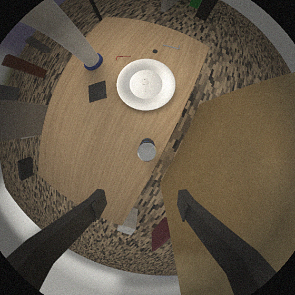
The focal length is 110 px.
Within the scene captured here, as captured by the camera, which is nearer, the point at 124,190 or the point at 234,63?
the point at 124,190

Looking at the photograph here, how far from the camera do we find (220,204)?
1.253 ft

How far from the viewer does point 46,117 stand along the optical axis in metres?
0.404

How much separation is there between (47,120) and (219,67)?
1.928 m

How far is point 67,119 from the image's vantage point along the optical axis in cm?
40.9

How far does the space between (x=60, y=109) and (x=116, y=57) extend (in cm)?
35.1

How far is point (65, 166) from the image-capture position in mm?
450

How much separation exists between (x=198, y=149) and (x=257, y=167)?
0.555 meters

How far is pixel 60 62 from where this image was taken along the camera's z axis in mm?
1029

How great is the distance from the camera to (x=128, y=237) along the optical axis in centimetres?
157.7

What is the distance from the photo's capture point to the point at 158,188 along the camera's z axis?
1.366m

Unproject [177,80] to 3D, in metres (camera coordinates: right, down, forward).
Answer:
(0.119, -0.266, 0.382)

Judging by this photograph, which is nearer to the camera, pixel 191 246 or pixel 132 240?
pixel 191 246

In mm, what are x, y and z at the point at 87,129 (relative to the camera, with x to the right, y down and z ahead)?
(-250, -76, 418)

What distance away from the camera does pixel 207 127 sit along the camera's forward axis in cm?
82.2

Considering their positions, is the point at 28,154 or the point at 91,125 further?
the point at 28,154

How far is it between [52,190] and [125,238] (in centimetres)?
161.8

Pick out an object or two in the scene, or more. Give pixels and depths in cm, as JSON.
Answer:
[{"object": "tile", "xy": [97, 91], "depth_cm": 38.7}, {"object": "plate", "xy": [155, 86], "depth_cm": 38.4}, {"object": "can", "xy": [146, 150], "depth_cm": 29.6}, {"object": "hex key", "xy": [172, 47], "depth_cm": 34.5}]
